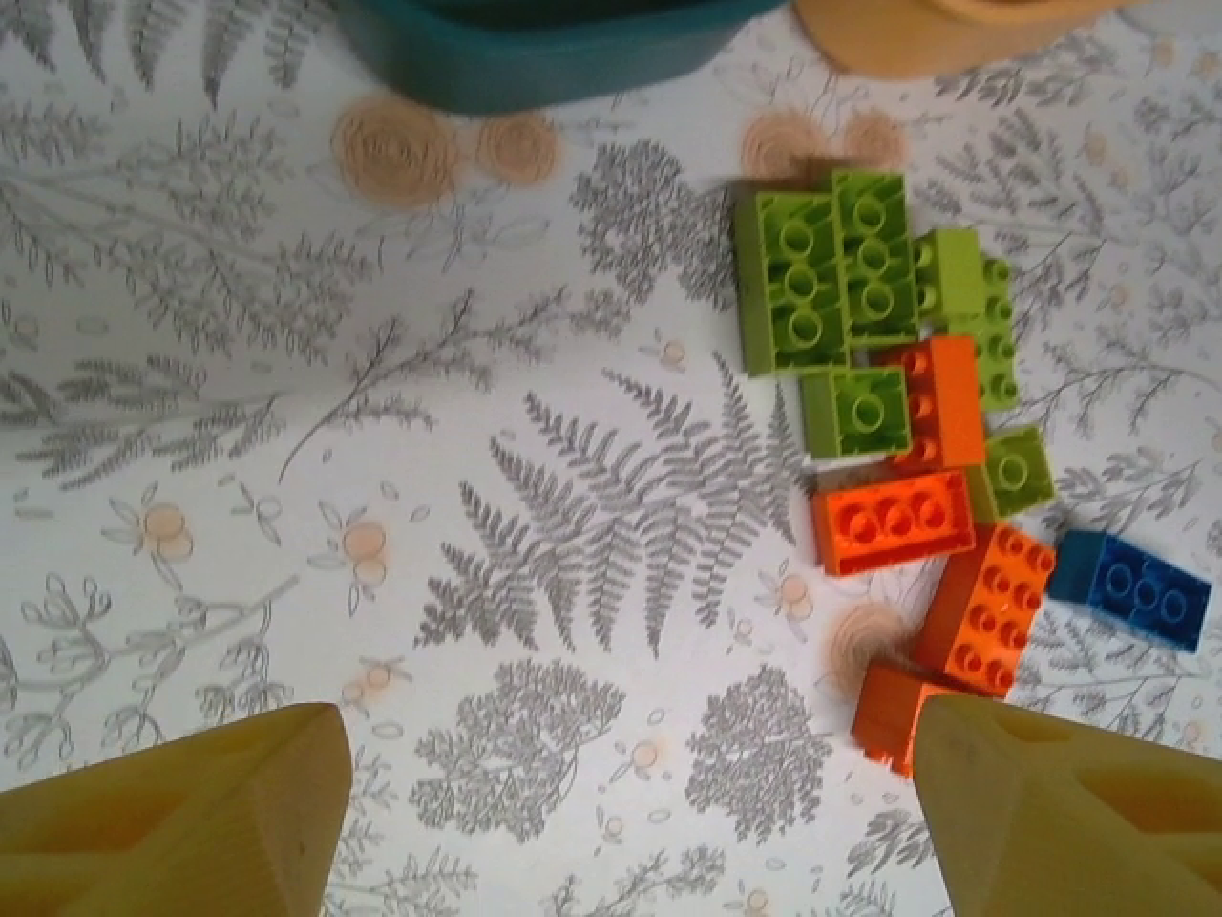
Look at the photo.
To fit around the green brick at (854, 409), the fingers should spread 0.037m.
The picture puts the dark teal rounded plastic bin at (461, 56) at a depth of 0.195m.
